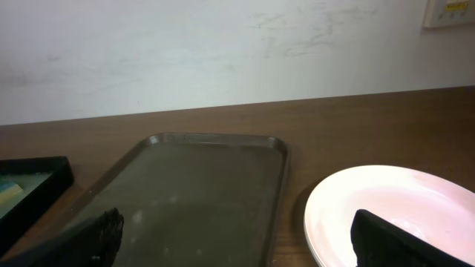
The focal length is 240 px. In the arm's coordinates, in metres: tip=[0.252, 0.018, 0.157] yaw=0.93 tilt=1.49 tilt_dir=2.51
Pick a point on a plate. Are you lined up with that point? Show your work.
Plate: pixel (419, 201)
Spot straight below the gripper: below the image
Offset right in the image ≈ 0.202 m
Offset up in the image ≈ 0.148 m
Image right, in the arm's axes = (cos(yaw), sin(yaw)) = (cos(0.93), sin(0.93)) = (0.598, 0.802)
Image up, in the arm's axes = (-sin(yaw), cos(yaw)) = (-0.802, 0.598)
Move = offset right × image right + offset up × image up = 0.202 × (0.598, 0.802) + 0.148 × (-0.802, 0.598) = (0.002, 0.251) m
Target = tip + move = (0.252, 0.018) + (0.002, 0.251) = (0.254, 0.269) m
Length of the move = √(0.002² + 0.251²) = 0.251 m
Lined up (within 0.02 m)? 0.251 ≥ 0.02, so no
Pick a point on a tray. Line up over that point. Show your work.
Tray: pixel (194, 186)
Spot straight below the gripper: below the image
Offset right in the image ≈ -0.089 m
Offset up in the image ≈ 0.218 m
Image right, in the arm's axes = (cos(yaw), sin(yaw)) = (cos(0.93), sin(0.93)) = (0.598, 0.802)
Image up, in the arm's axes = (-sin(yaw), cos(yaw)) = (-0.802, 0.598)
Move = offset right × image right + offset up × image up = -0.089 × (0.598, 0.802) + 0.218 × (-0.802, 0.598) = (-0.228, 0.059) m
Target = tip + move = (0.252, 0.018) + (-0.228, 0.059) = (0.024, 0.077) m
Length of the move = √((-0.228)² + 0.059²) = 0.236 m
Already lined up (within 0.02 m)? 0.236 ≥ 0.02, so no
